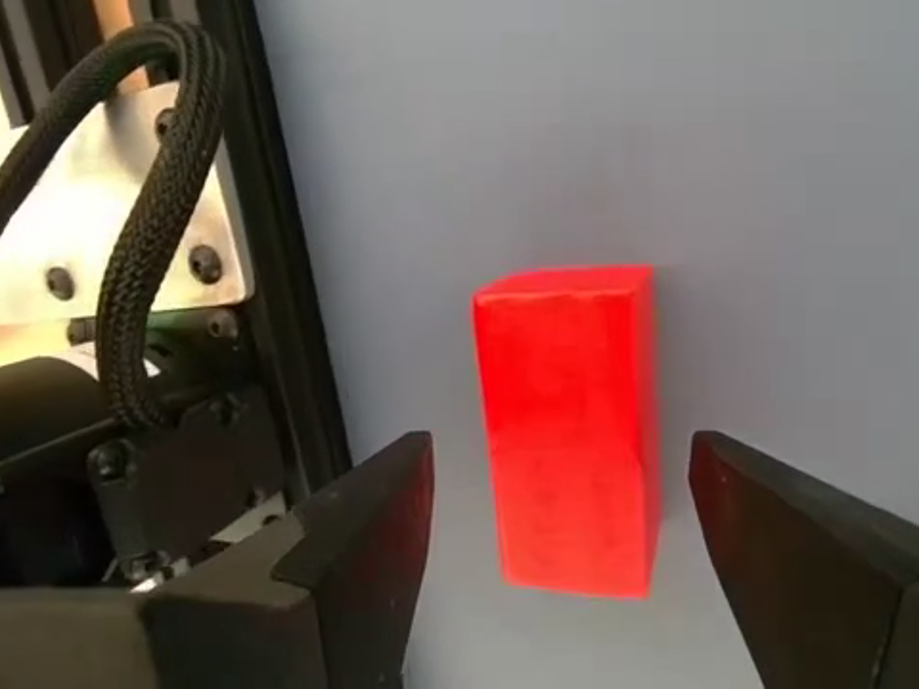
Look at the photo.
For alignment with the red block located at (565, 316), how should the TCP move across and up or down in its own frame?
right 1 millimetre, up 23 millimetres
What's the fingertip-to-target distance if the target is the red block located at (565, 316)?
approximately 25 millimetres
